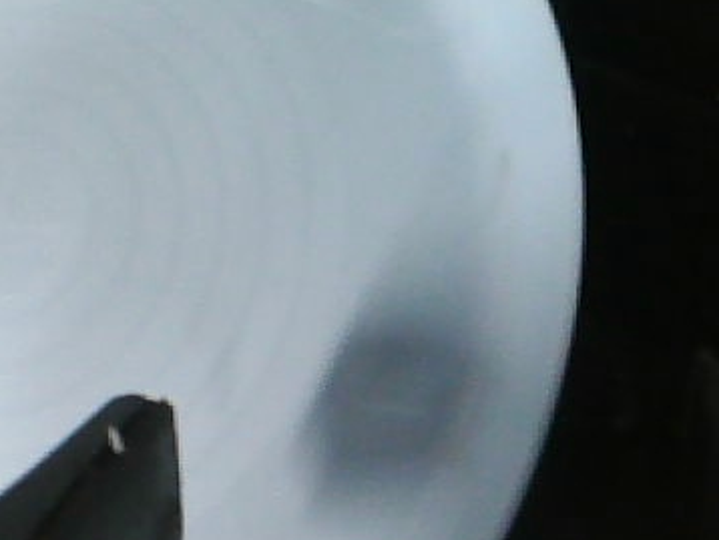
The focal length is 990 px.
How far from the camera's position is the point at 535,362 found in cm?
13.4

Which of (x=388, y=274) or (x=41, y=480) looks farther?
(x=388, y=274)

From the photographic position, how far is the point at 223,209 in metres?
0.160

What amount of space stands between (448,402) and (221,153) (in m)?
0.055

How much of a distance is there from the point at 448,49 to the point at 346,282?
0.039 metres

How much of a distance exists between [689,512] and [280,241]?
0.241ft

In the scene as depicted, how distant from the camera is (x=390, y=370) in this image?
14.7 centimetres

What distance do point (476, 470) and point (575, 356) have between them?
26 mm

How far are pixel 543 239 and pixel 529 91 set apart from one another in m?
0.022

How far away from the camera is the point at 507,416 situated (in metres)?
0.135

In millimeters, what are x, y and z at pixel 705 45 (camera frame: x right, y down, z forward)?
(54, -35, 149)

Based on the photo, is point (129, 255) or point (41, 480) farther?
point (129, 255)

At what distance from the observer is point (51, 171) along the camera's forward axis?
165 mm

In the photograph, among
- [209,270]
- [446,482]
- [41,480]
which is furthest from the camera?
[209,270]

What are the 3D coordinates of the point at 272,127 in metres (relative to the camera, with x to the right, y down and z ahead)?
(-0.014, -0.023, 0.159)

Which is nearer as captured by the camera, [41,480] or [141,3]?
[41,480]

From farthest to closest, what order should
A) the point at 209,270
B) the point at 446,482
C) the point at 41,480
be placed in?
the point at 209,270 → the point at 446,482 → the point at 41,480

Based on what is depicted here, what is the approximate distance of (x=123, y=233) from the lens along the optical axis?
0.162 metres

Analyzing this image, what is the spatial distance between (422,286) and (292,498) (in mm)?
36

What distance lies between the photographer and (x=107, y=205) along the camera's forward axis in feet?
0.535

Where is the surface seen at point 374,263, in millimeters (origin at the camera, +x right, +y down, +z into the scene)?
(2, -1, 151)

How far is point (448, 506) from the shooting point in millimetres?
136

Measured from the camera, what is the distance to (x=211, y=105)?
0.162m
